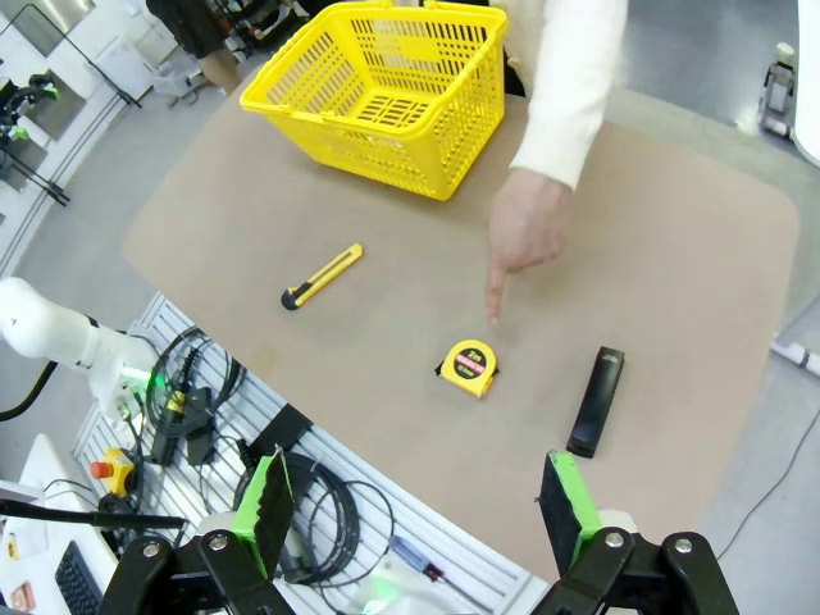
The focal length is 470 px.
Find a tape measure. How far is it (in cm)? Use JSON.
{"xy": [470, 368], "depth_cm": 53.3}
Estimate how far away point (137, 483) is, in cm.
80.5
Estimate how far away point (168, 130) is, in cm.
281.0
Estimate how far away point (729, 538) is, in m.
1.04
